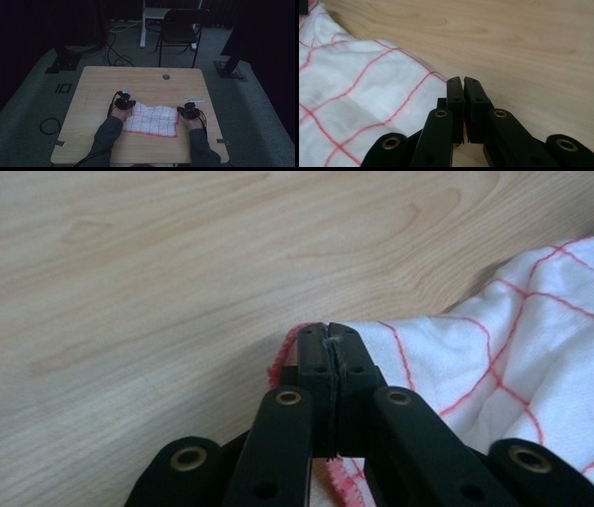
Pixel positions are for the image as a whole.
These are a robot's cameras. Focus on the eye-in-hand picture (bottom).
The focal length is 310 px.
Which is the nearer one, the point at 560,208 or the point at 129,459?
the point at 129,459

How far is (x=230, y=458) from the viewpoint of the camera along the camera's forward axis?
0.062 meters

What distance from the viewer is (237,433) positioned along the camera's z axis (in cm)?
11.7

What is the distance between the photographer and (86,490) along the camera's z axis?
0.101m

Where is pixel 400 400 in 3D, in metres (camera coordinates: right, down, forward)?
(0.024, 0.014, 0.070)

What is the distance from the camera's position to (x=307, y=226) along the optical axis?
0.169 meters

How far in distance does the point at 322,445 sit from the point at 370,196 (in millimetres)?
165

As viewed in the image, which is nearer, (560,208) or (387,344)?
(387,344)

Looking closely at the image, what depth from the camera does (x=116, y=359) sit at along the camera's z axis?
0.397 feet

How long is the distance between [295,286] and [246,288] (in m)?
0.023

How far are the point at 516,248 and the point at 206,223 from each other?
19.2cm

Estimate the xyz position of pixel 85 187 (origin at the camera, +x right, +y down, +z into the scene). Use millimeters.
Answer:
(-108, -77, 153)

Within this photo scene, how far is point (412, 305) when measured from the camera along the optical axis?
159mm

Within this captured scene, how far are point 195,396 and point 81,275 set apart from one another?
2.99 inches

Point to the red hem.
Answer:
(280,359)

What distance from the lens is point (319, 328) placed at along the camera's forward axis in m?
0.100

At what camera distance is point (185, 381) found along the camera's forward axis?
0.122 m

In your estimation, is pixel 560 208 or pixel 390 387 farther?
pixel 560 208
